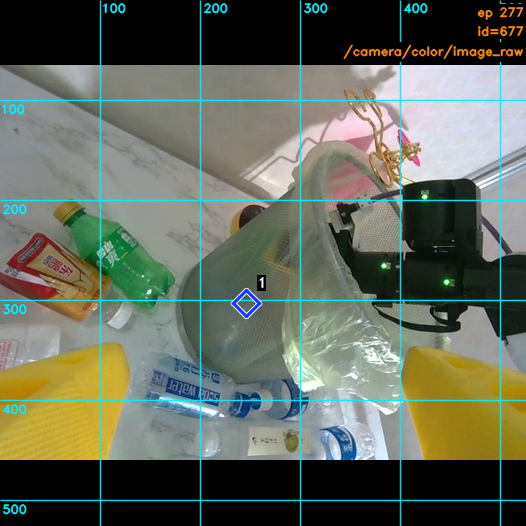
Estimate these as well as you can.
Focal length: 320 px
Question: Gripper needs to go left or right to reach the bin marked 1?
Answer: left

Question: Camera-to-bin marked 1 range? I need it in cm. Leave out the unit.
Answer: 37.4

